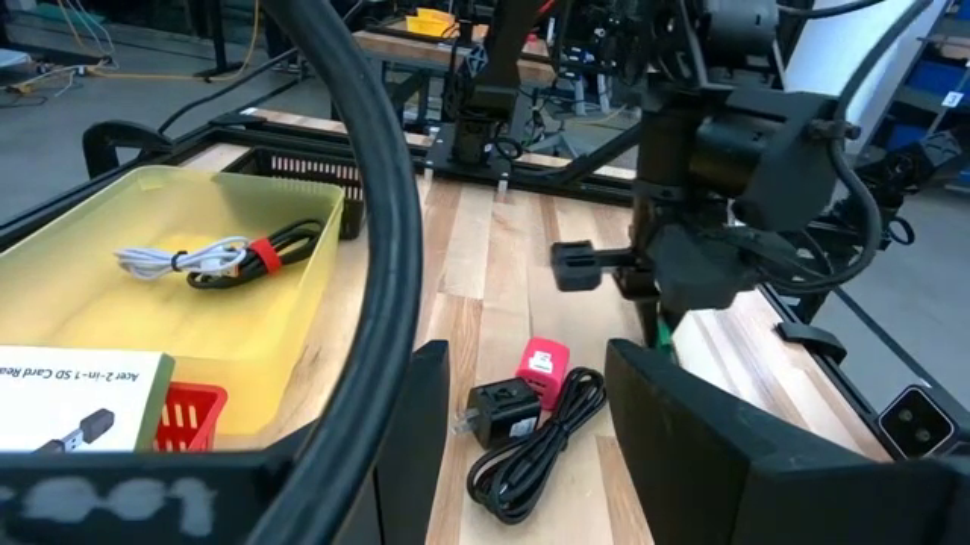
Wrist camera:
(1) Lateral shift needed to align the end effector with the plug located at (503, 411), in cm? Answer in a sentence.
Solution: It comes to 0.1cm left.
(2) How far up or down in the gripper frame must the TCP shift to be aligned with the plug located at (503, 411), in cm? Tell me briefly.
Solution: Should be 12.8cm down.
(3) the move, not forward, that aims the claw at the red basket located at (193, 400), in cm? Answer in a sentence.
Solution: The move is 16.1cm left and 8.9cm down.
